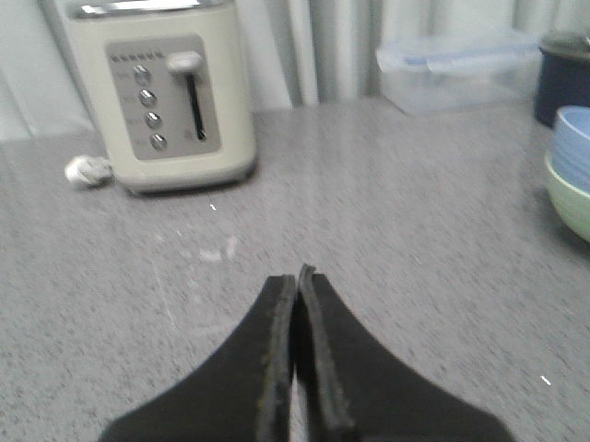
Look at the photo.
(1) In terms of distance to the camera, which is greater: the surface at column 52, row 274 or the surface at column 302, row 168? Reply in plain English.
Solution: The surface at column 302, row 168 is further.
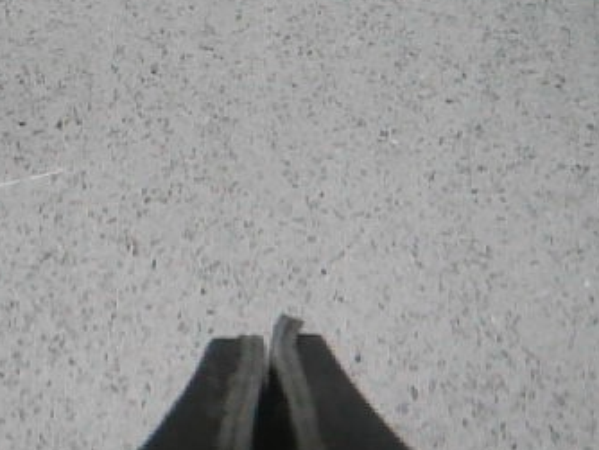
(2) In terms of distance to the camera, which is greater: the surface at column 379, row 113 or the surface at column 388, row 330? Reply in plain English.
Solution: The surface at column 379, row 113 is further.
